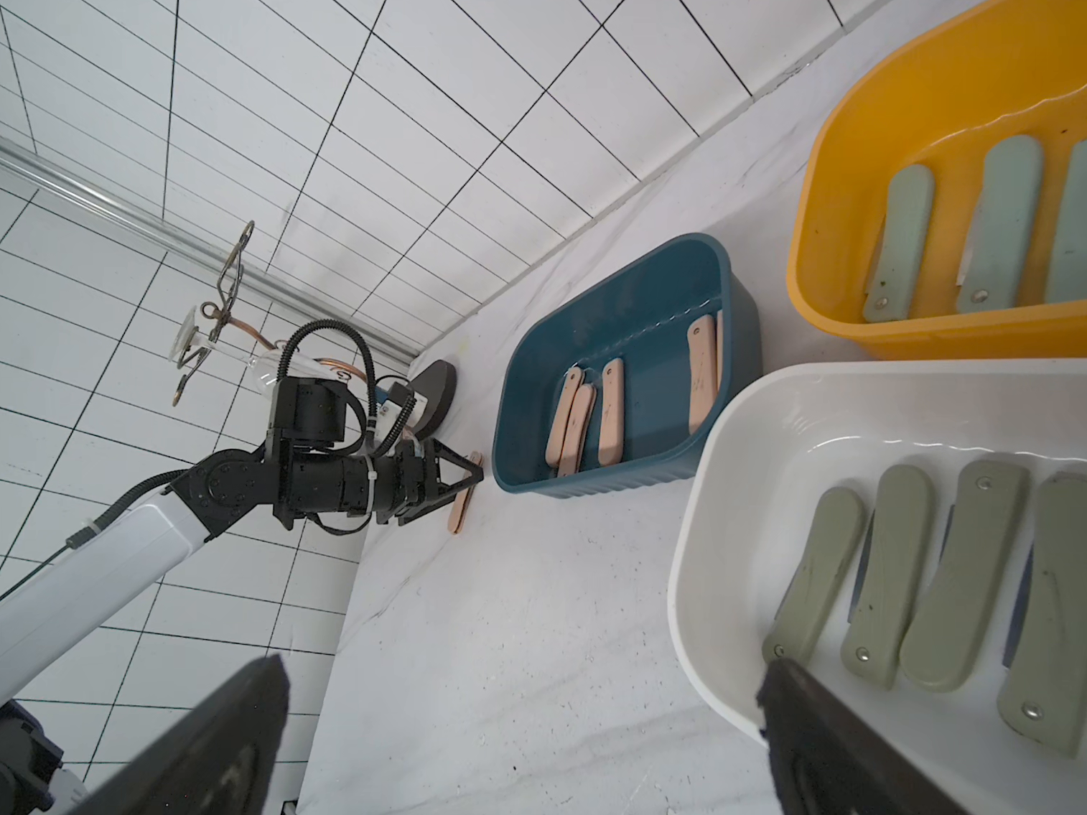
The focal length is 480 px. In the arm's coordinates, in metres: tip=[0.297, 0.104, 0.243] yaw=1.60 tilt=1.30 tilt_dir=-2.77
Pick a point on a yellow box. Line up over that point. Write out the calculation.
Yellow box: at (1075, 60)
Going straight down, the gripper lands at: (923, 765)
Error right in the picture ≈ 0.188 m
Error up in the picture ≈ 0.252 m
Picture right, in the arm's axes = (cos(yaw), sin(yaw)) = (cos(1.60), sin(1.60)) = (-0.029, 1.000)
Picture up, in the arm's axes = (-sin(yaw), cos(yaw)) = (-1.000, -0.029)
Move = error right × picture right + error up × picture up = 0.188 × (-0.029, 1.000) + 0.252 × (-1.000, -0.029) = (-0.257, 0.181) m
Target = tip + move = (0.297, 0.104) + (-0.257, 0.181) = (0.040, 0.285) m
Length of the move = √((-0.257)² + 0.181²) = 0.314 m
Lined up before moving (within 0.02 m)? 0.314 ≥ 0.02, so no
